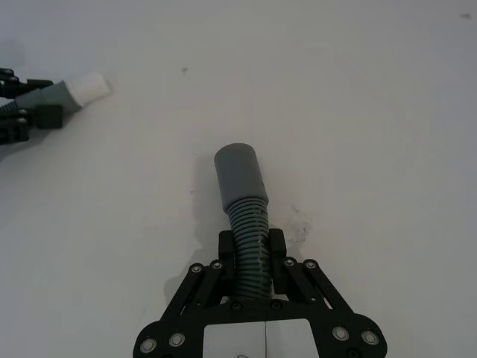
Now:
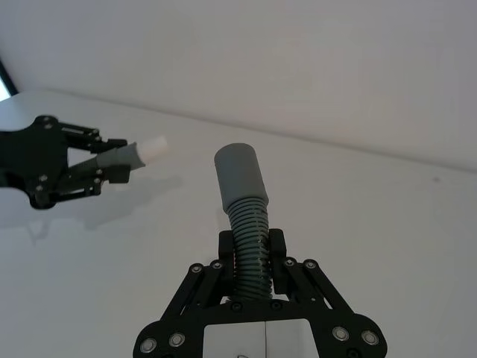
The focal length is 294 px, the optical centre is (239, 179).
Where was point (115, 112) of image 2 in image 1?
out of view
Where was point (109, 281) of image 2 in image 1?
[44, 193]
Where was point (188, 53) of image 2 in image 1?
out of view
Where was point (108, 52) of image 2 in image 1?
out of view
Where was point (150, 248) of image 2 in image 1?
[96, 152]
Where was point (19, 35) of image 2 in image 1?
out of view
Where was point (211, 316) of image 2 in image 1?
on the gripper
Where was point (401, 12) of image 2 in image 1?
out of view
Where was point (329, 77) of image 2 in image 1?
out of view
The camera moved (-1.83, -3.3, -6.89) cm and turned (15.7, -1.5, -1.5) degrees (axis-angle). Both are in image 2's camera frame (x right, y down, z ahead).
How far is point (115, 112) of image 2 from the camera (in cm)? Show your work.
In image 1: out of view, so can't triangulate
Depth by eye ≈ 50.9 cm
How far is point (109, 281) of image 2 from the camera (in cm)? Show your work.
In image 1: (44, 193)
Lens distortion: small
With the camera's turn undone = (44, 193) rotated by (-15.7, 1.5, 1.5) degrees = (44, 271)
Parallax in x = 44 − 109 = -65 px
Pixels from centre = 44 − 239 = -195 px
Depth = (focal length × move right − pixels from centre × move ahead) ÷ parallax = (294 × (-1.83) − (-195) × (-6.89)) ÷ (-65) = (-538.02 − 1343.55) ÷ (-65) = -1881.57 ÷ (-65) = 28.9 cm
